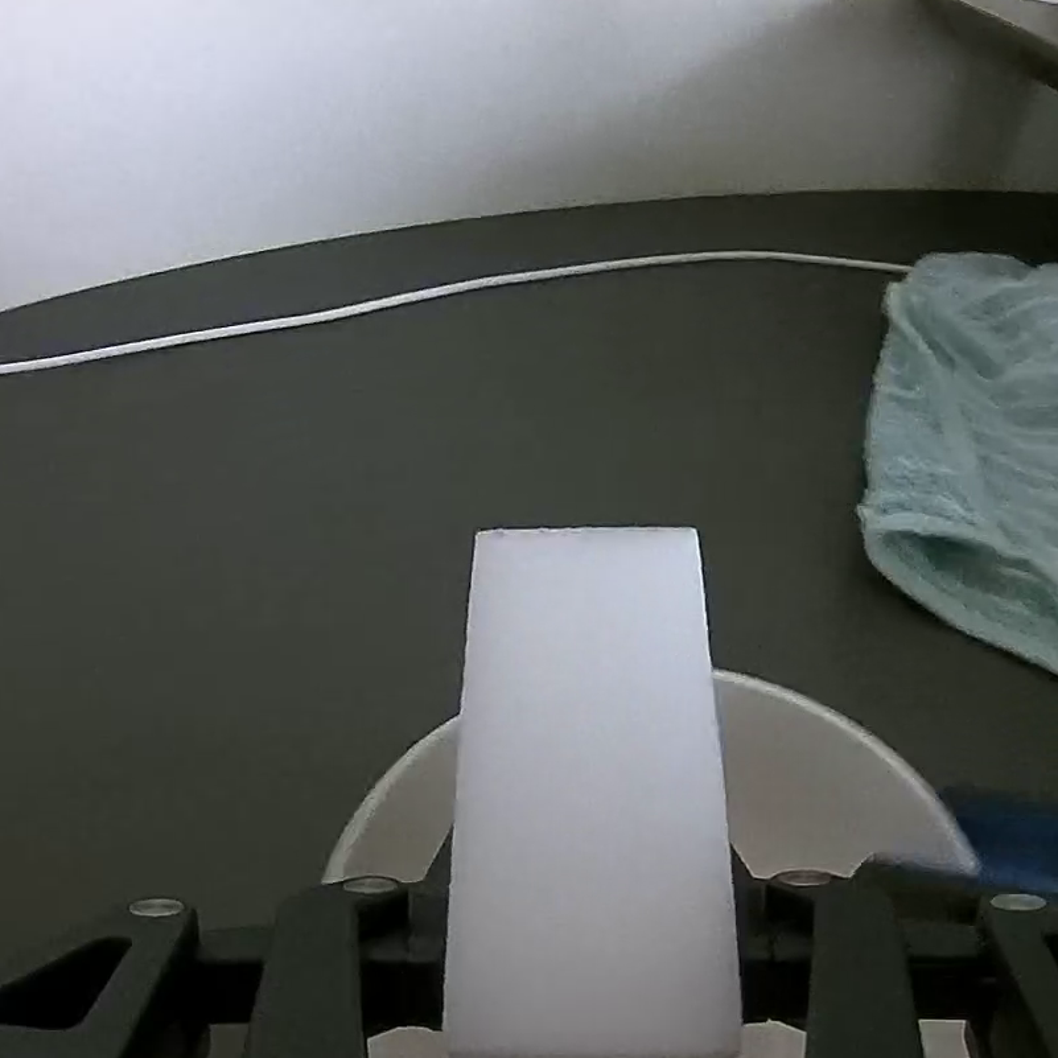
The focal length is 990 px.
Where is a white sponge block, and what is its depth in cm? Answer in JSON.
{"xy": [593, 922], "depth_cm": 9.4}
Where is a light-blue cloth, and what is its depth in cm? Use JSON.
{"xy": [1056, 498], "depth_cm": 31.5}
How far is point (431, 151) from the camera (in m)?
0.40
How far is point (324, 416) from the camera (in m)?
0.32
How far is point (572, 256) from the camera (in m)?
0.41
